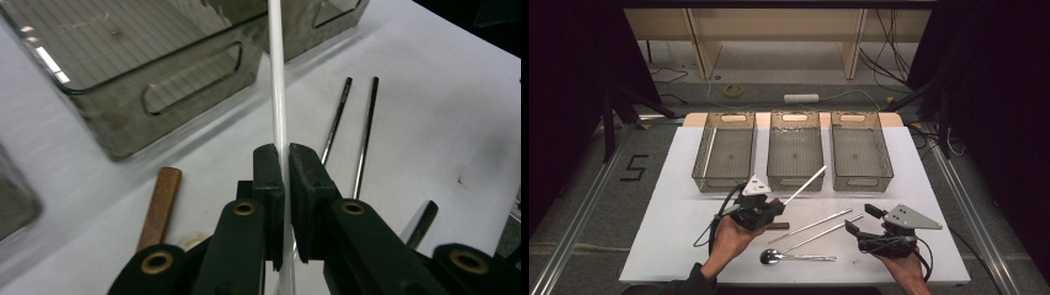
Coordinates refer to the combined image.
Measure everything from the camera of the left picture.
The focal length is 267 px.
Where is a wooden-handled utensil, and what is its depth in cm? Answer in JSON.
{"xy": [160, 204], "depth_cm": 17.5}
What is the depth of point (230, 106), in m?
0.240
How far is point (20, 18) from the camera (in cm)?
25.2
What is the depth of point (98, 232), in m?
0.170
